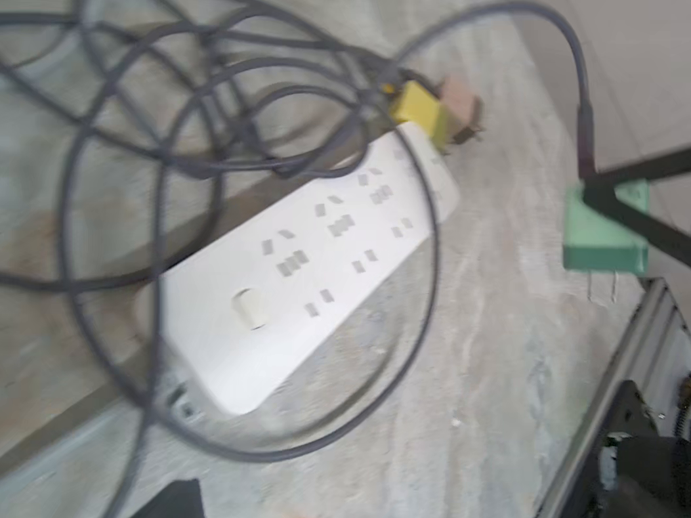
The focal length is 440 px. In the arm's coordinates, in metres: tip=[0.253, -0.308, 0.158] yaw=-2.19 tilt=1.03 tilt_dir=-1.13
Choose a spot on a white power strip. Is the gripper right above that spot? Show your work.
White power strip: at (263, 294)
Going straight down, the gripper lands at: (195, 460)
Gap right in the image ~ 0.013 m
Gap up in the image ~ 0.070 m
Image right, in the arm's axes = (cos(yaw), sin(yaw)) = (cos(-2.19), sin(-2.19)) = (-0.580, -0.814)
Image up, in the arm's axes = (-sin(yaw), cos(yaw)) = (0.814, -0.580)
Move = gap right * image right + gap up * image up = 0.013 * (-0.580, -0.814) + 0.070 * (0.814, -0.580) = (0.049, -0.051) m
New position = tip + move = (0.253, -0.308) + (0.049, -0.051) = (0.302, -0.359) m
Length of the move = sqrt(0.049**2 + (-0.051)**2) = 0.071 m
Lined up (within 0.02 m)? 0.071 >= 0.02, so no
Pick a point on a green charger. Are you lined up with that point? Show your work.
Green charger: at (600, 245)
Going straight down, the gripper lands at: (195, 460)
Gap right in the image ~ 0.162 m
Gap up in the image ~ 0.100 m
Image right, in the arm's axes = (cos(yaw), sin(yaw)) = (cos(-2.19), sin(-2.19)) = (-0.580, -0.814)
Image up, in the arm's axes = (-sin(yaw), cos(yaw)) = (0.814, -0.580)
Move = gap right * image right + gap up * image up = 0.162 * (-0.580, -0.814) + 0.100 * (0.814, -0.580) = (-0.013, -0.190) m
New position = tip + move = (0.253, -0.308) + (-0.013, -0.190) = (0.240, -0.498) m
Length of the move = sqrt((-0.013)**2 + (-0.190)**2) = 0.190 m
Lined up (within 0.02 m)? 0.190 >= 0.02, so no
